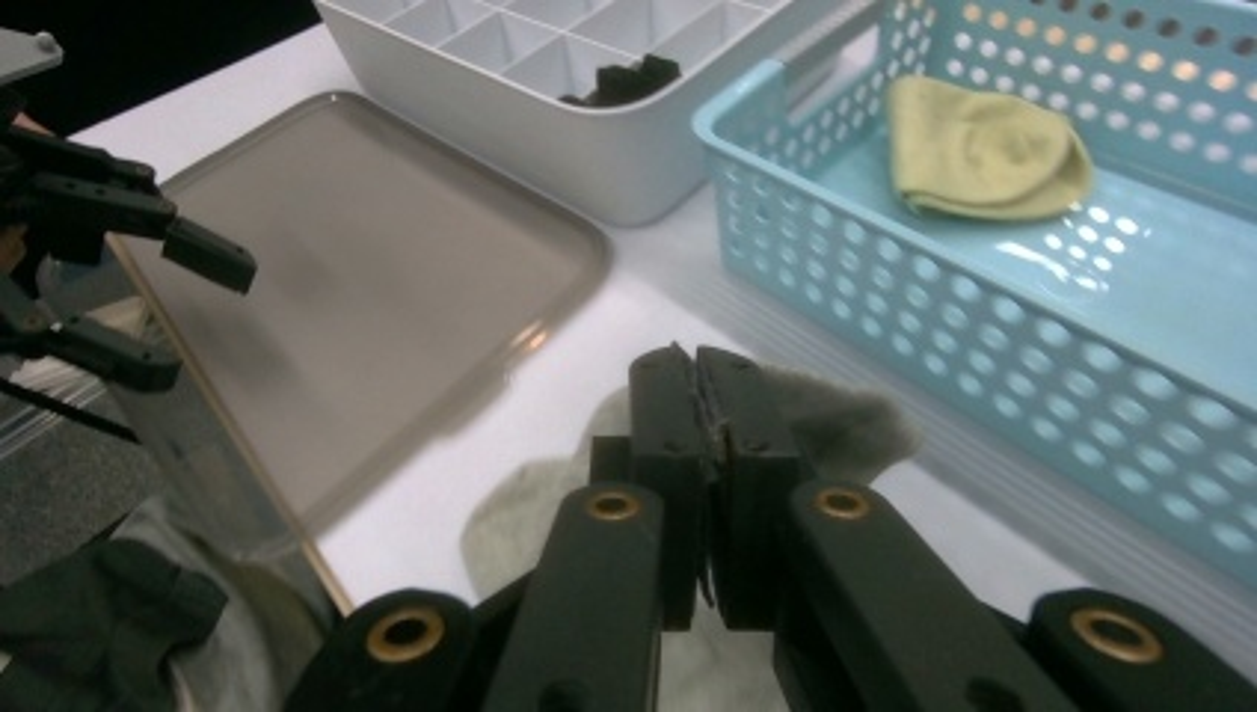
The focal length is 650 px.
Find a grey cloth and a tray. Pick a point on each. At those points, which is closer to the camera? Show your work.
Grey cloth: at (712, 657), depth: about 22.1 cm
Tray: at (425, 265), depth: about 36.5 cm
Compare the depths: 22.1 < 36.5
Answer: grey cloth
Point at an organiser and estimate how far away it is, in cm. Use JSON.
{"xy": [413, 43], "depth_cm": 36.2}
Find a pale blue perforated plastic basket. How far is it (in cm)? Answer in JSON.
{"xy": [1071, 321], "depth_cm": 19.6}
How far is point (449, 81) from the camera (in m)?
0.363
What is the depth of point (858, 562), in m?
0.061
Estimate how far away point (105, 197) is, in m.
0.286
